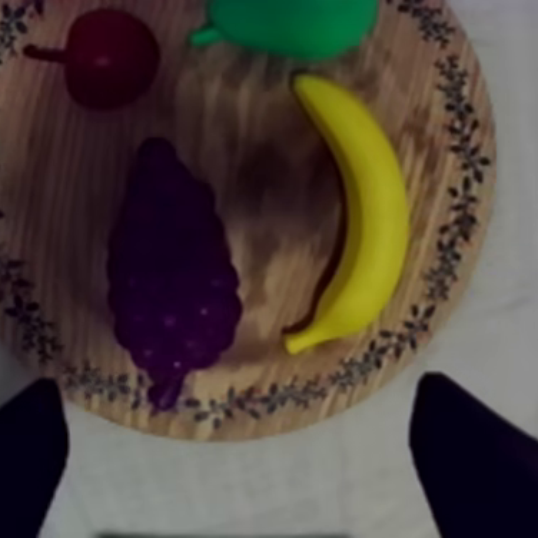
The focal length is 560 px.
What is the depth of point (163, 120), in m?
0.263
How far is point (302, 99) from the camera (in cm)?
26.3
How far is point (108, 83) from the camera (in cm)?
22.1
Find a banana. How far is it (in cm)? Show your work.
Position in the image: (356, 298)
Edges: (345, 335), (353, 97)
Apparent size = √((353 − 345)² + (335 − 97)²) = 238 px
True size ≈ 12.2 cm
Distance = focal length × true size / apparent size = 560 × 12.2 / 238 = 28.7 cm
